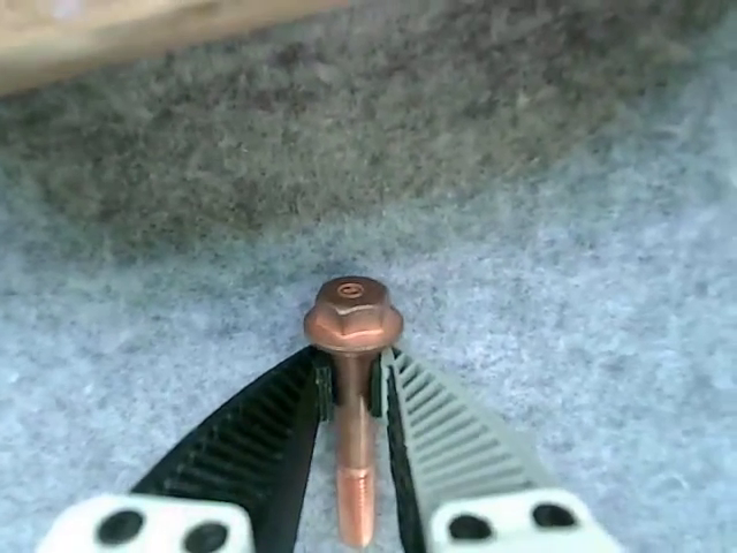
Question: Looking at this photo, would you say the spot at pixel (x=662, y=145) is nearer to the camera than the spot at pixel (x=689, y=414)?
Answer: yes

Question: Estimate the camera's range to the copper bolt near (x=354, y=419). (in millimetres)
Answer: 115 millimeters

Question: Determine whether the spot at pixel (x=734, y=210) is positioned at a distance of less than 60 millimeters from the camera.
Answer: no

